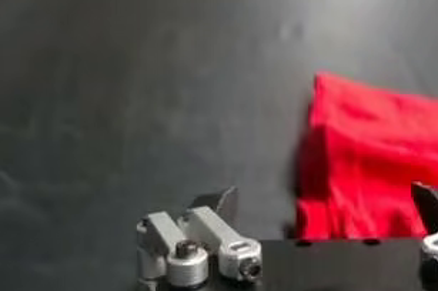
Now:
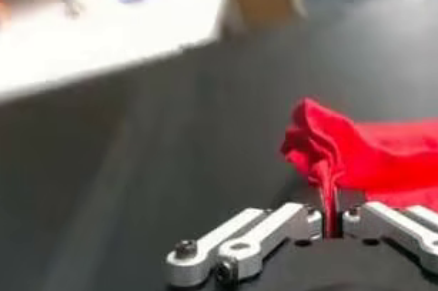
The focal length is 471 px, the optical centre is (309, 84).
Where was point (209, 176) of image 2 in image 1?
[65, 44]
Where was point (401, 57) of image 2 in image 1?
[307, 2]
